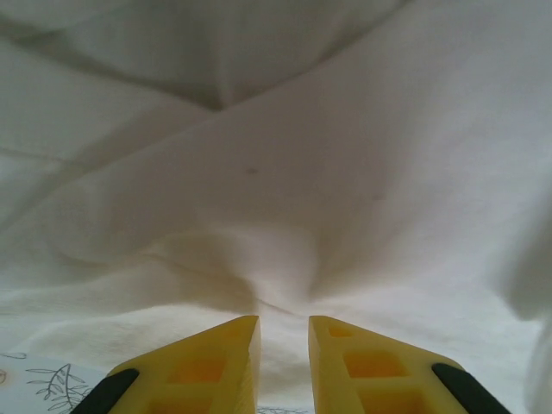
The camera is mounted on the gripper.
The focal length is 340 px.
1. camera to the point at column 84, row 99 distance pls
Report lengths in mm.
Estimated at 65 mm.
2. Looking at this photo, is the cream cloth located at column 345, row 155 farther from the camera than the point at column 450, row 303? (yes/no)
no
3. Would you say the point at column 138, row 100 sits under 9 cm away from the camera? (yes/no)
yes
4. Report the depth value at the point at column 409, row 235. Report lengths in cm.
The depth is 10.1 cm.
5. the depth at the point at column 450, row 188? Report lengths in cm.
It's roughly 9.1 cm from the lens.
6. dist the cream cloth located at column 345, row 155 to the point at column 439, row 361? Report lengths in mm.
49 mm or so.
